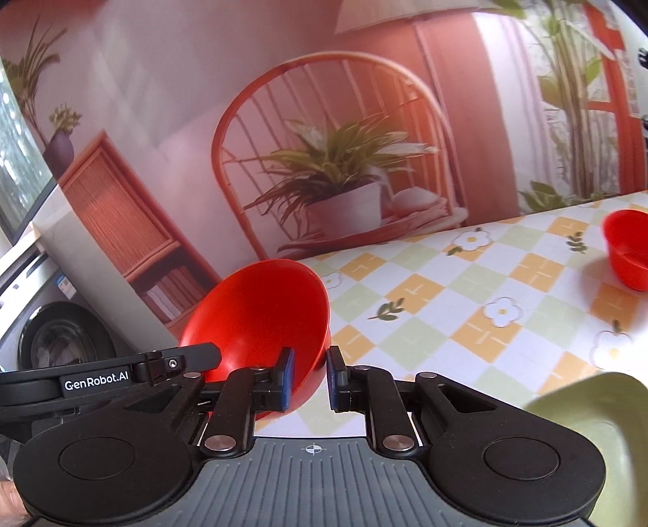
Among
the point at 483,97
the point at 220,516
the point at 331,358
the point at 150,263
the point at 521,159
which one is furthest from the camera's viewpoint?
the point at 150,263

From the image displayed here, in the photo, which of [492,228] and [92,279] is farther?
[92,279]

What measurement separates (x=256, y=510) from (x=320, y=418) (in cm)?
26.3

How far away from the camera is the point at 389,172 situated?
0.490 metres

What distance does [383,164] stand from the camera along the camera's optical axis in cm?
48.1

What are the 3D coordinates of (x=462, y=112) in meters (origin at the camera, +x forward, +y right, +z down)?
(0.393, 0.249, -0.278)

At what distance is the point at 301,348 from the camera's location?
0.168 m

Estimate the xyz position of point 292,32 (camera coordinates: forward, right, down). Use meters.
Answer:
(0.331, -0.026, -0.367)

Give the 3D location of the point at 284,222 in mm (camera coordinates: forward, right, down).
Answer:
(575, -49, -117)

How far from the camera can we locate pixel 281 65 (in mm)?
368

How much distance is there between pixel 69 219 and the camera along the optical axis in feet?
3.357

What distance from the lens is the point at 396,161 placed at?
0.474 meters

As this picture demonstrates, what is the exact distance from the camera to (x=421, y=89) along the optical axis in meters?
0.378

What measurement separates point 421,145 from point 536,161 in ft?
0.770

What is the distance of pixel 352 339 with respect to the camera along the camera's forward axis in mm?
349

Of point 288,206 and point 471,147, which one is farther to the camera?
point 288,206

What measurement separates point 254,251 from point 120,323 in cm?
101.9

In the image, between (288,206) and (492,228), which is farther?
(288,206)

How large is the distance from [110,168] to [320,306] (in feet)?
1.832

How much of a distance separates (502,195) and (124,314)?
1.448 m

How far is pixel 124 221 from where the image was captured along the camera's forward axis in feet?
1.823

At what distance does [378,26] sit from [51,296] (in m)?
1.398

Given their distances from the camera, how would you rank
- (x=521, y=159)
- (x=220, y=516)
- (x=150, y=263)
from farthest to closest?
(x=150, y=263) → (x=521, y=159) → (x=220, y=516)
